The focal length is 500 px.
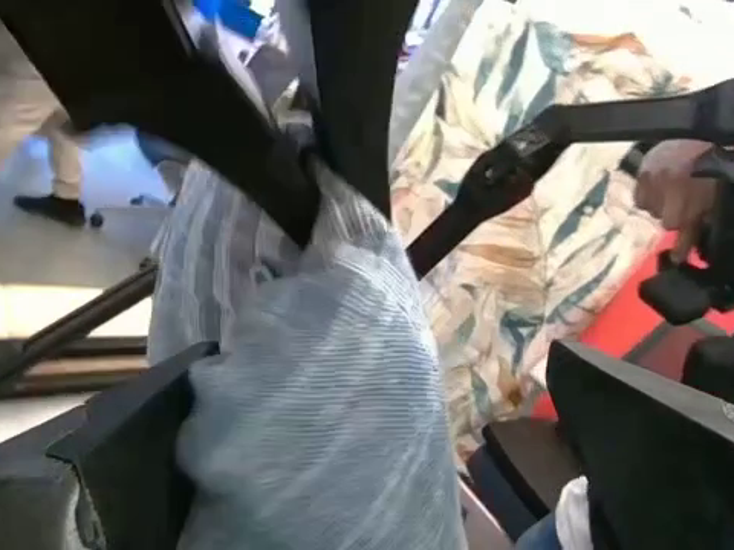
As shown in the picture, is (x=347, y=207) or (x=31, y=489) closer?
(x=31, y=489)

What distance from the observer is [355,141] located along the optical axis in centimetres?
10.3

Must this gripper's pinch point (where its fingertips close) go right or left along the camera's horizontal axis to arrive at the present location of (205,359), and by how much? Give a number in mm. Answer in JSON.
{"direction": "left", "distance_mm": 35}

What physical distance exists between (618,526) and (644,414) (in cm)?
2.3

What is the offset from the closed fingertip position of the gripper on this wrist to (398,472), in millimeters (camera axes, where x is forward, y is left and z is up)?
(-20, -2, -16)

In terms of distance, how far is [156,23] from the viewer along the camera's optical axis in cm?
7.7

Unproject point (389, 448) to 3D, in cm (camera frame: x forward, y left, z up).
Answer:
(8.9, -0.4, -3.1)

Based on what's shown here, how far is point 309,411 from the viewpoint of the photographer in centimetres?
8.6

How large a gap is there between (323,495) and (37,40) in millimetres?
91

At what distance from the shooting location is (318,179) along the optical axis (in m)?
0.107

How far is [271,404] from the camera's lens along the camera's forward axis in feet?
0.277

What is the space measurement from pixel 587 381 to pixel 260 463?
0.201 feet

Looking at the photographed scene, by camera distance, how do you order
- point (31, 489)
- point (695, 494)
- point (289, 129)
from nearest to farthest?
1. point (31, 489)
2. point (695, 494)
3. point (289, 129)

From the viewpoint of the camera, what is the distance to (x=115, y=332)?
1.844 feet

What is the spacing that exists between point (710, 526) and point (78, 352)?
1.874 ft

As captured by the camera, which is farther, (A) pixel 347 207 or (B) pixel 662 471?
(A) pixel 347 207

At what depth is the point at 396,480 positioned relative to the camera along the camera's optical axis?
0.090 metres

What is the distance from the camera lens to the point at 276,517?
0.084 m

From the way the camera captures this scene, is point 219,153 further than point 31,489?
Yes

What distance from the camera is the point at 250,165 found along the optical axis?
95 millimetres

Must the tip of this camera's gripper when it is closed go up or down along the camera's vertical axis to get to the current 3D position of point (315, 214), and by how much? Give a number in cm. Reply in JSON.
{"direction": "up", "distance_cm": 3.3}

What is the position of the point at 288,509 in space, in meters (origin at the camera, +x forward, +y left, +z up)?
(0.084, 0.014, -0.041)

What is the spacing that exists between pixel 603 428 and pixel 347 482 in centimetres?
4.6

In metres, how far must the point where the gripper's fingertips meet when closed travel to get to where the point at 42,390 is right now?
0.488

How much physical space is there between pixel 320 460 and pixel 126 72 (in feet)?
0.244

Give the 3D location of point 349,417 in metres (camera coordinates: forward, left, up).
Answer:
(0.088, 0.003, -0.025)

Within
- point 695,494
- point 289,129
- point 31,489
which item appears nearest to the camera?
point 31,489
